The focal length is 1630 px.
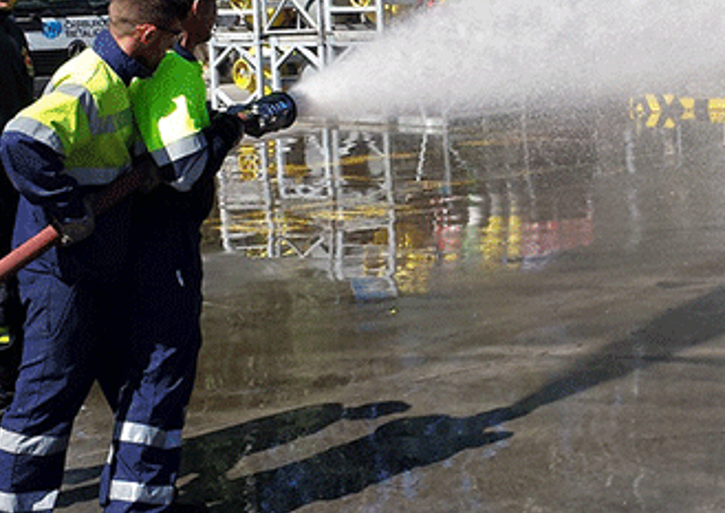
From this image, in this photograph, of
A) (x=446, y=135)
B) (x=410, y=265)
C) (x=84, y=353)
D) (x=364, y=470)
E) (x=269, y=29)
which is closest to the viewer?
(x=84, y=353)

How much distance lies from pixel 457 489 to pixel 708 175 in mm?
8024

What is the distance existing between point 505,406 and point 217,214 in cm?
603

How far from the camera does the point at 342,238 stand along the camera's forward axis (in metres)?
10.7

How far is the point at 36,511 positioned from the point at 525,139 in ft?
38.0

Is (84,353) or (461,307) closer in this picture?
(84,353)

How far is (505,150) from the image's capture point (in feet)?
49.4

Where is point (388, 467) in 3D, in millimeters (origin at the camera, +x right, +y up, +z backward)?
(93, -729, -5660)

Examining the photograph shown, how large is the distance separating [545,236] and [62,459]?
5.97 metres

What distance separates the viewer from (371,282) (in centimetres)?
913

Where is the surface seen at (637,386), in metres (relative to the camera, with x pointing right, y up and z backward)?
(1.11, -0.52, -6.56)

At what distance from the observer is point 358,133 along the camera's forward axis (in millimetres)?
17283

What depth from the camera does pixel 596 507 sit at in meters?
5.12

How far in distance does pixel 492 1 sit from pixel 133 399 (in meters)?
18.0

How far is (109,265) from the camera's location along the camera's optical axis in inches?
186

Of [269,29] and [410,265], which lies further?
[269,29]

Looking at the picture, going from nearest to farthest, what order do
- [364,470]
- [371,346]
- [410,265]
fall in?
1. [364,470]
2. [371,346]
3. [410,265]

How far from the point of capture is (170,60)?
489cm

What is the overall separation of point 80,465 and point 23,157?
1.84m

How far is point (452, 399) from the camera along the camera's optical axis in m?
6.51

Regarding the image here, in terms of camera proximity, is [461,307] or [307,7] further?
[307,7]

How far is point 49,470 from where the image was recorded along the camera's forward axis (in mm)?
4746

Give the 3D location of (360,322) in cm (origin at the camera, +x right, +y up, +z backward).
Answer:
(-1, -33, -811)
